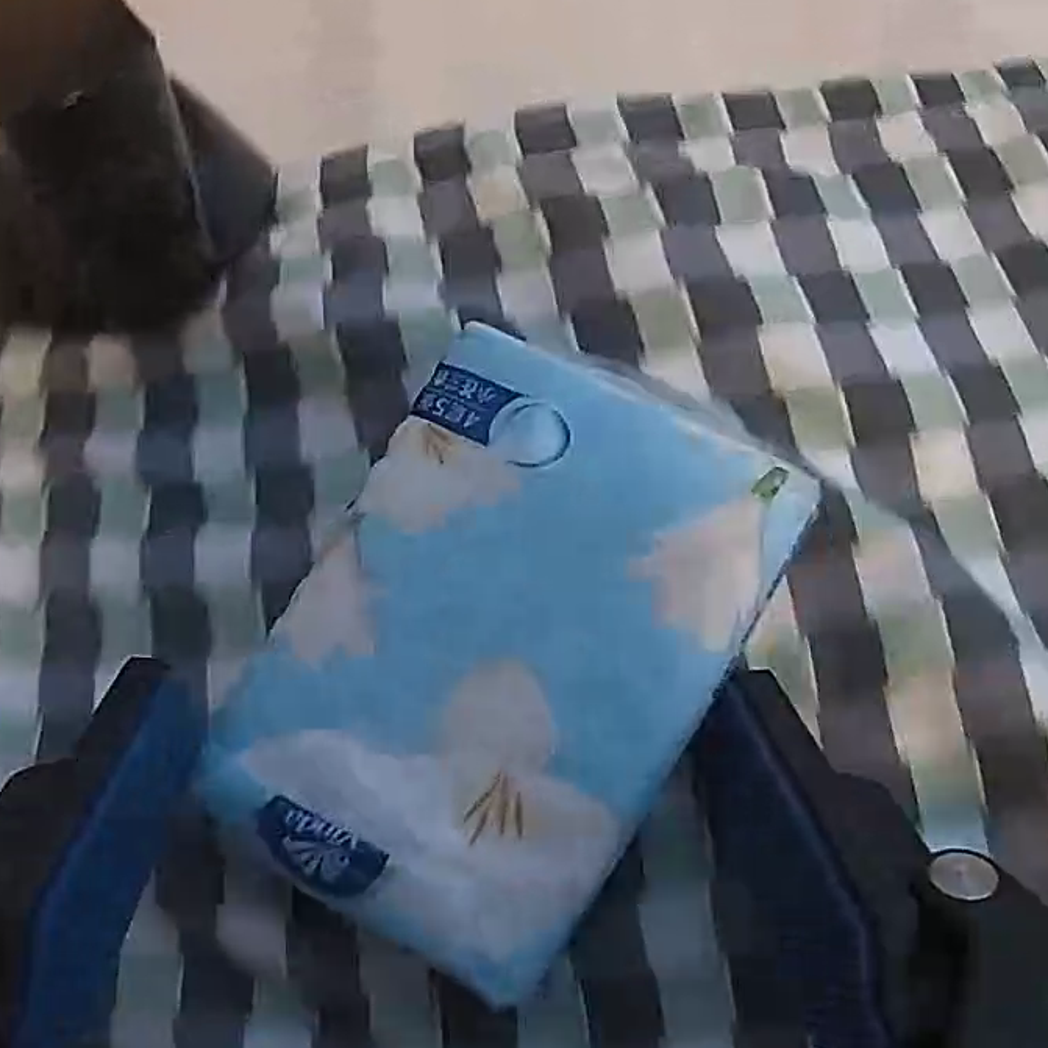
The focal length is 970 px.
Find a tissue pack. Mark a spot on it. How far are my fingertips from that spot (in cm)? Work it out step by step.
Where the fingertips would meet: at (459, 695), depth ≈ 12.9 cm
Tissue pack: at (491, 673), depth ≈ 10.7 cm
Ahead = object depth - fingertip depth = 10.7 - 12.9 = -2.2 cm
Right of the fingertips ≈ 0.3 cm
Down from the fingertips ≈ -0.9 cm
Distance = √(ahead² + right² + down²) = √((-2.2)² + 0.3² + (-0.9)²) = 2.4 cm
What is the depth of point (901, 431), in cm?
13.1
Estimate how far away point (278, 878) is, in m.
0.114
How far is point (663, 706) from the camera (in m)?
0.103
